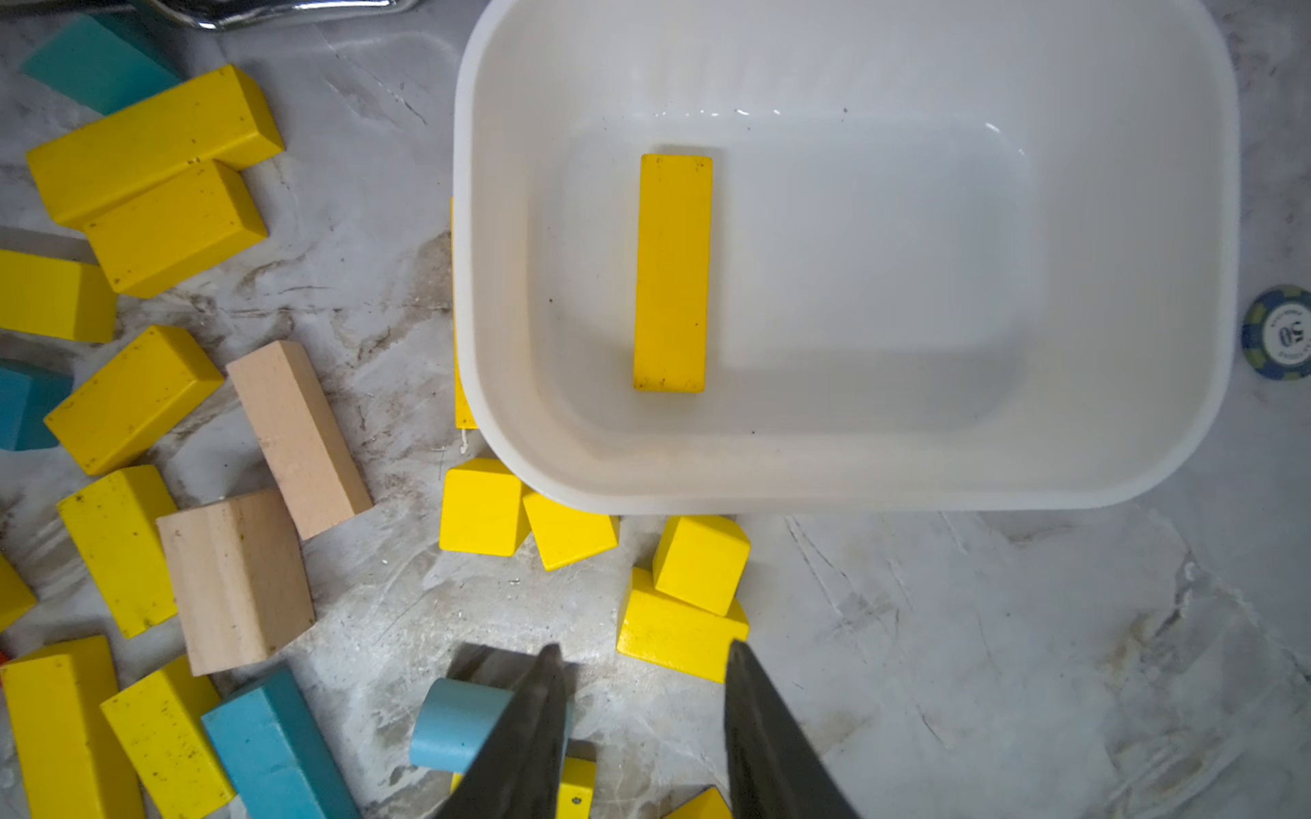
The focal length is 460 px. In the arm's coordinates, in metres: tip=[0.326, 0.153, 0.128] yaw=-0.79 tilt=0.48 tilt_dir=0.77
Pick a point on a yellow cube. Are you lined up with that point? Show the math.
Yellow cube: pixel (702, 564)
Spot straight below the gripper: (647, 533)
Error right in the image: about 0.021 m
Error up in the image: about -0.004 m
Image right, in the arm's axes = (cos(yaw), sin(yaw)) = (cos(-0.79), sin(-0.79)) = (0.704, -0.710)
Image up, in the arm's axes = (-sin(yaw), cos(yaw)) = (0.710, 0.704)
Move = error right * image right + error up * image up = 0.021 * (0.704, -0.710) + (-0.004) * (0.710, 0.704) = (0.012, -0.018) m
Goal = tip + move = (0.326, 0.153) + (0.012, -0.018) = (0.338, 0.135) m
Length of the move = sqrt(0.012^2 + (-0.018)^2) = 0.022 m
Lined up (within 0.02 m)? 0.022 >= 0.02, so no
